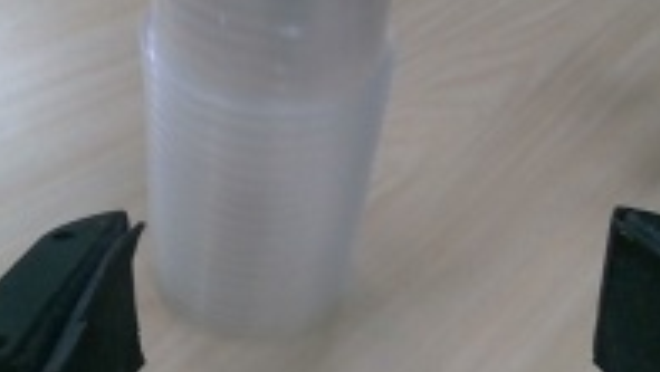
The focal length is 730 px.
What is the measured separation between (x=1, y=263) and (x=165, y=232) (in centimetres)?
6.9

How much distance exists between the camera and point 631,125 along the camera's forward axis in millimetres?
368

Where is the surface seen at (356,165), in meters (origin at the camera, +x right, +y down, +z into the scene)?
(0.007, -0.006, 0.212)

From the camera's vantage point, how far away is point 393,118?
34.5 centimetres

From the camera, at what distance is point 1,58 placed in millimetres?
336

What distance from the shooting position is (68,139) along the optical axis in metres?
0.302

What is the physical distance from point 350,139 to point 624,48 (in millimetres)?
285

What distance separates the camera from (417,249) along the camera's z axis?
0.286 meters

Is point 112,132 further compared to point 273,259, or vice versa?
point 112,132

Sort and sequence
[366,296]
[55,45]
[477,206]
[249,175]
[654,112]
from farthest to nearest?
[654,112]
[55,45]
[477,206]
[366,296]
[249,175]

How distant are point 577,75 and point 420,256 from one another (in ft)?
0.564

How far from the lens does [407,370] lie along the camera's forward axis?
0.801 feet

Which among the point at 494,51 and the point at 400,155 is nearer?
the point at 400,155

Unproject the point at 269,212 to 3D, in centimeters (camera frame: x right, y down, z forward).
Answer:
(-1.7, 0.8, 20.5)

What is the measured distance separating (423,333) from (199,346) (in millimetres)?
78

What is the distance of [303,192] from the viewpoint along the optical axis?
202 millimetres

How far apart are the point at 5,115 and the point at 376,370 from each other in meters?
0.191

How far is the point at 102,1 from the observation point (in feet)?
1.256

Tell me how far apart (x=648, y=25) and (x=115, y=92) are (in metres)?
0.318

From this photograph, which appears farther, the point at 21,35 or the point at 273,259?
the point at 21,35

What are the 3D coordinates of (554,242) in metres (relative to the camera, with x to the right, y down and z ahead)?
(0.091, 0.023, 0.300)

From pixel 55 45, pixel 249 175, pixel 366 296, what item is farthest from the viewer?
pixel 55 45

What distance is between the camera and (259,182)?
0.197 metres
